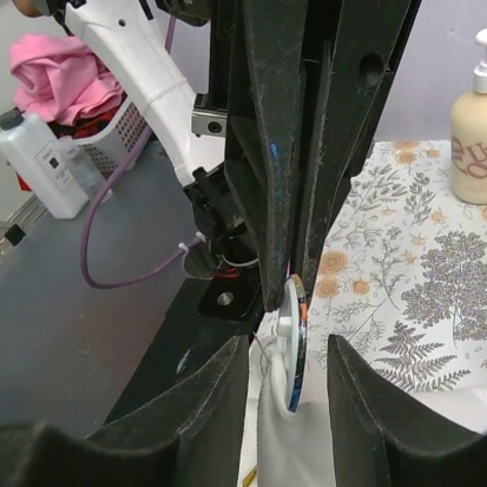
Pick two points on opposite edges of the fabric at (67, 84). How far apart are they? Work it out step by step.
True size ≈ 13.9 cm
Edges: (67, 37), (67, 124)
Size in pixels = 124 - 37 = 87 px
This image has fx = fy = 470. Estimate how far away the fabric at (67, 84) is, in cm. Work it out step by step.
Distance from the camera = focal length * true size / size in pixels = 470 * 13.9 / 87 = 75.1 cm
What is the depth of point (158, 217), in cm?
72.6
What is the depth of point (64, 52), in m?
0.746
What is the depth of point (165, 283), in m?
0.616
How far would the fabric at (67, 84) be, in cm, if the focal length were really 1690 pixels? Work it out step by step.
Distance from the camera = focal length * true size / size in pixels = 1690 * 13.9 / 87 = 270.0 cm
